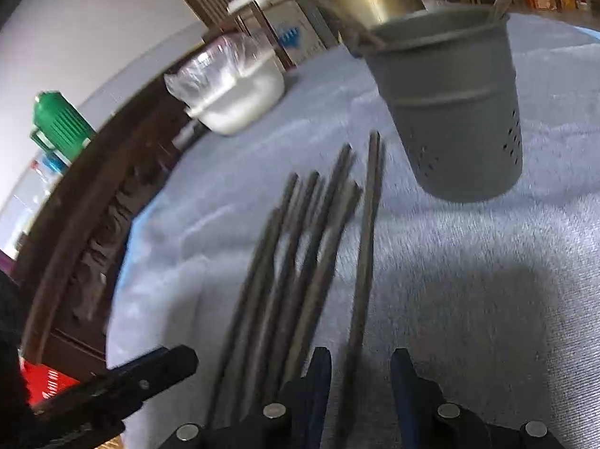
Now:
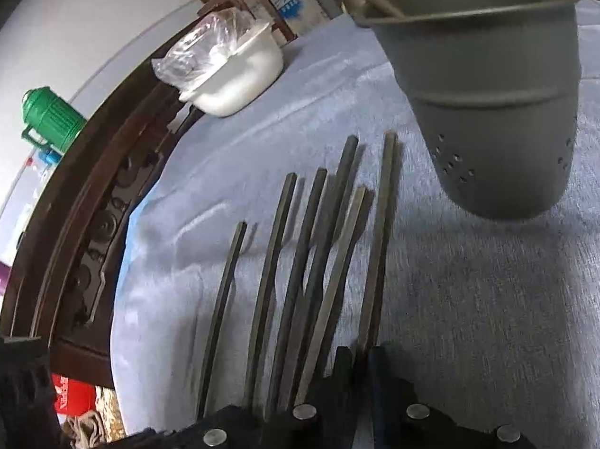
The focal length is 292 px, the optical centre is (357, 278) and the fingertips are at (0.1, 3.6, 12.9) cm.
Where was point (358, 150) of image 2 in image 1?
[350, 157]
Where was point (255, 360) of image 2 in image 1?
[250, 335]
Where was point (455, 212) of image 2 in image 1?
[428, 198]
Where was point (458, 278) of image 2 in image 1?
[430, 245]
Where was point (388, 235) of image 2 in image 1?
[374, 222]
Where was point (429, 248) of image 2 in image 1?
[406, 223]
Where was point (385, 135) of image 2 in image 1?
[370, 138]
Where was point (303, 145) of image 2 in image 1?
[303, 156]
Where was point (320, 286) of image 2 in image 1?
[314, 261]
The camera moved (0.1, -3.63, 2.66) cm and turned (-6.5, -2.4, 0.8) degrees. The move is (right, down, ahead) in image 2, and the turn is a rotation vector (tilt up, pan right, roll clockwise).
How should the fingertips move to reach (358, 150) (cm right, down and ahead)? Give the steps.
Same point in image 1: (350, 157)
Lens distortion: small
With the camera's turn undone = (350, 157) rotated by (6.5, 2.4, -0.8) degrees = (360, 116)
Disparity in y = 116 - 150 = -34 px
Pixels from centre = 116 - 278 = -162 px
Depth = (focal length * move down - pixels from centre * move ahead) / disparity = (292 * (-3.63) - (-162) * 2.66) / (-34) = (-1059.96 - (-430.92)) / (-34) = -629.04 / (-34) = 18.5 cm
Right of the camera: about 0.1 cm
Down from the camera: about -8.8 cm
From the fingertips = (right, down, depth) - fingertips = (0.1, -8.8, 18.5) - (0.1, 3.6, 12.9) = (0.0, -12.4, 5.6) cm
Is that point where the fingertips would close? no
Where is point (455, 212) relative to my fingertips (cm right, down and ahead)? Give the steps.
Same point in image 1: (428, 198)
Lens distortion: small
With the camera's turn undone = (428, 198) rotated by (6.5, 2.4, -0.8) degrees = (443, 159)
Disparity in y = 159 - 212 = -53 px
Pixels from centre = 159 - 278 = -119 px
Depth = (focal length * move down - pixels from centre * move ahead) / disparity = (292 * (-3.63) - (-119) * 2.66) / (-53) = (-1059.96 - (-316.54)) / (-53) = -743.42 / (-53) = 14.0 cm
Right of the camera: about 5.0 cm
Down from the camera: about -3.4 cm
From the fingertips = (right, down, depth) - fingertips = (5.0, -3.4, 14.0) - (0.1, 3.6, 12.9) = (4.9, -7.0, 1.1) cm
Is that point where the fingertips would close? no
